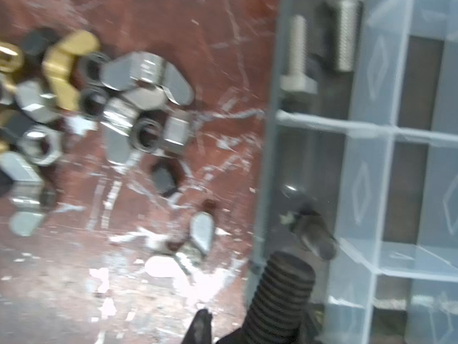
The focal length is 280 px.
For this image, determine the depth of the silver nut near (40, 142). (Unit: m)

Approx. 0.186 m

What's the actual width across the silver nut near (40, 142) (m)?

Approx. 0.025 m

